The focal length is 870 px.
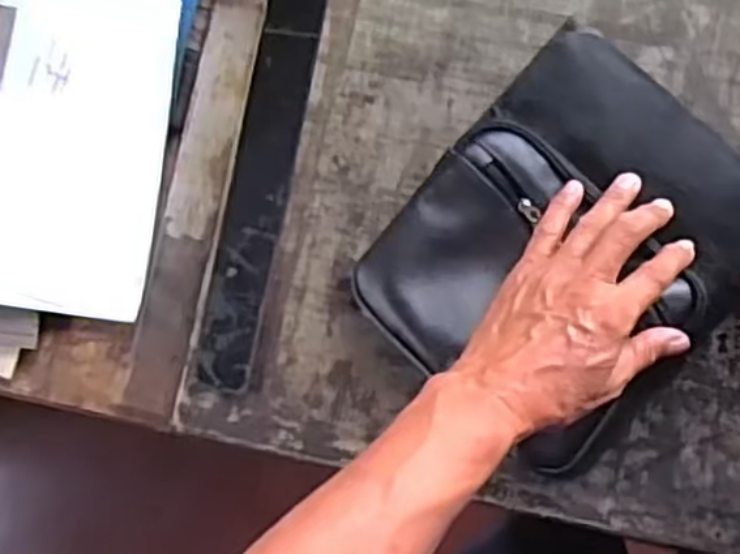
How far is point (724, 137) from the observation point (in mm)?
495

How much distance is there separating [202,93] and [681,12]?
316 millimetres

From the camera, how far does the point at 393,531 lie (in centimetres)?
38.6

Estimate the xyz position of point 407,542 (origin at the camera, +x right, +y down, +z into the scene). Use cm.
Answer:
(1.9, 11.5, 38.9)

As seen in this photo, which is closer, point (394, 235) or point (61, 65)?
point (394, 235)

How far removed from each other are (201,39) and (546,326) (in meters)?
0.314

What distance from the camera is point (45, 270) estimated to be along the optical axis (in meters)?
0.641

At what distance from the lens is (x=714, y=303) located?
1.623 feet

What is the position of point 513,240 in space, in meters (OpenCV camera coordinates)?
(0.088, -0.022, 0.519)

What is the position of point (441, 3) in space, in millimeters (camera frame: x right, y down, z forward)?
(47, -174, 551)

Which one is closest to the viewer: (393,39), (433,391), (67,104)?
(433,391)

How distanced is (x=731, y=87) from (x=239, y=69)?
320 millimetres

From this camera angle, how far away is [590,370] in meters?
0.444

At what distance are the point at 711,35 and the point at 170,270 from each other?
37.9 cm

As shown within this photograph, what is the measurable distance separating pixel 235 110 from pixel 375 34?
10.7 centimetres

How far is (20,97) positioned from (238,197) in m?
0.158

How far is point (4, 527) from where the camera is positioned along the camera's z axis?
1.768 m

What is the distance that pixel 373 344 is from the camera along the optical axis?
56.0 centimetres

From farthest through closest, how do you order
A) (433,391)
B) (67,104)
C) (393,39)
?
(67,104)
(393,39)
(433,391)

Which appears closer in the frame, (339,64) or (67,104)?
(339,64)

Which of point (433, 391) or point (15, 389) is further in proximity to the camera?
point (15, 389)

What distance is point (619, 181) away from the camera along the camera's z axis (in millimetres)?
506

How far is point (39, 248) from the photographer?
64.0 cm
